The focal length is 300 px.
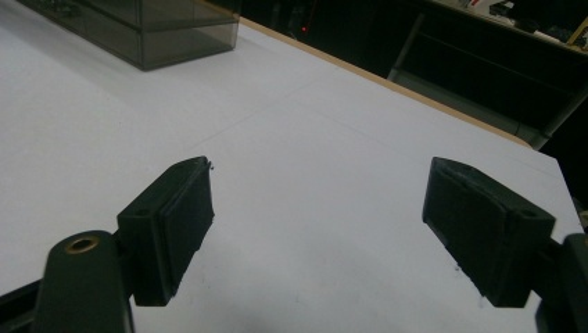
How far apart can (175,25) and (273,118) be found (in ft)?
0.411

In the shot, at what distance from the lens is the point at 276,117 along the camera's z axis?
26.6 centimetres

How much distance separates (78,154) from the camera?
174mm

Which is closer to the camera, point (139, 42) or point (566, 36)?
point (139, 42)

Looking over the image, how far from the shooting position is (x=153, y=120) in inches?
8.55

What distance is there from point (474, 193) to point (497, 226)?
0.033ft

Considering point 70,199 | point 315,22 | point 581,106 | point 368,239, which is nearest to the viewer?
point 70,199

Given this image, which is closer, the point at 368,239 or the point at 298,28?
the point at 368,239

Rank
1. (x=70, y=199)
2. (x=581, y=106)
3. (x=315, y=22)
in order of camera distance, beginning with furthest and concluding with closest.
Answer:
(x=315, y=22) → (x=581, y=106) → (x=70, y=199)

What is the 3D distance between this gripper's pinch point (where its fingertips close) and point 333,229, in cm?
7.5

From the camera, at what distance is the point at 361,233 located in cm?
18.2

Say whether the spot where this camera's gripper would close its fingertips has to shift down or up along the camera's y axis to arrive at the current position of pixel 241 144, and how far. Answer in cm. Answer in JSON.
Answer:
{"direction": "up", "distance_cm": 2.2}

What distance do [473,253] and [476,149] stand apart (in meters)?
0.287

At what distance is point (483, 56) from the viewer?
53.73 inches

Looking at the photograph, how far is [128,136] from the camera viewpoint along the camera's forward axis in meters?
0.197

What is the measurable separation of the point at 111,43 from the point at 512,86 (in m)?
1.624

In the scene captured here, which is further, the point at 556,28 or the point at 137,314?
the point at 556,28

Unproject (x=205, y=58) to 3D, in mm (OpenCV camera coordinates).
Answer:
(-94, -115, 323)

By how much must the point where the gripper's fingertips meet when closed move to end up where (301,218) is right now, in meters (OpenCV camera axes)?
(-0.004, 0.025, 0.067)

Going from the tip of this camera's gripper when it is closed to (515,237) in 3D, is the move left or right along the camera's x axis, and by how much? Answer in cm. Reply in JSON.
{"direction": "right", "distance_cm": 3.9}

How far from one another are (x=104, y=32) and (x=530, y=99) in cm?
166.6

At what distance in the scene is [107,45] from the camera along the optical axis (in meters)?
0.277

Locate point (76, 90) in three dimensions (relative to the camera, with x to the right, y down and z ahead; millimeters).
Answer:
(-160, -56, 221)

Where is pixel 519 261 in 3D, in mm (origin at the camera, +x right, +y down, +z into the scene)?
(50, 21, 66)

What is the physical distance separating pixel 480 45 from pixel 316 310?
159.3 centimetres

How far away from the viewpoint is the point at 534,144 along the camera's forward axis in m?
1.373

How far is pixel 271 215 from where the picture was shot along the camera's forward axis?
0.176 meters
